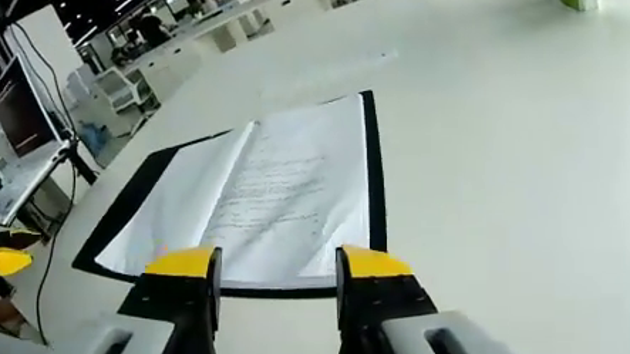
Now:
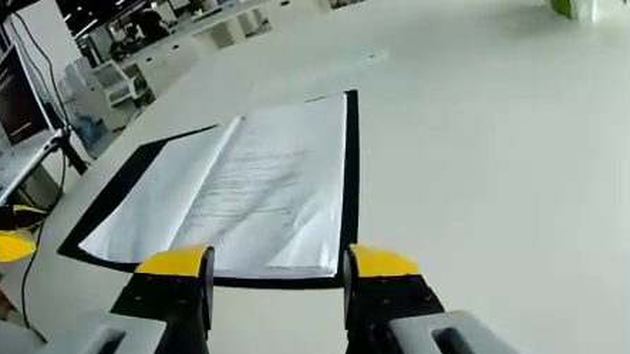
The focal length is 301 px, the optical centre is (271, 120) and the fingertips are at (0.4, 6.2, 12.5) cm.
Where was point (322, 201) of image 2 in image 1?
[348, 208]
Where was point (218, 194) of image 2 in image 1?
[238, 203]
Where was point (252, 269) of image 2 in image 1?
[280, 279]
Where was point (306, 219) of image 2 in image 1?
[334, 228]
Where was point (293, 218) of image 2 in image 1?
[321, 226]
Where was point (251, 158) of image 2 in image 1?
[269, 164]
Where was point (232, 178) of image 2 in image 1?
[251, 186]
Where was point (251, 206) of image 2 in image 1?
[274, 215]
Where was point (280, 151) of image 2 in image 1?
[300, 156]
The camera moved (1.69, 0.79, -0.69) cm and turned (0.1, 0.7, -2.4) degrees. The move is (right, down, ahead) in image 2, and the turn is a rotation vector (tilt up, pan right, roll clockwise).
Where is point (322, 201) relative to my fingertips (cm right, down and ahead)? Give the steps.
In image 1: (348, 208)
Lens distortion: too large to triangulate
Estimated depth ~ 27.0 cm
Right of the camera ~ 4.7 cm
Down from the camera ~ 7.5 cm
From the fingertips = (right, down, depth) - fingertips = (4.7, 7.5, 27.0) - (0.4, 6.2, 12.5) = (4.3, 1.3, 14.5) cm
Between the fingers? no
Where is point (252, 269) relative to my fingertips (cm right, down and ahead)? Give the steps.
In image 1: (280, 279)
Lens distortion: too large to triangulate
Estimated depth ~ 23.4 cm
Right of the camera ~ -1.6 cm
Down from the camera ~ 12.7 cm
From the fingertips = (right, down, depth) - fingertips = (-1.6, 12.7, 23.4) - (0.4, 6.2, 12.5) = (-2.0, 6.5, 10.9) cm
Between the fingers? no
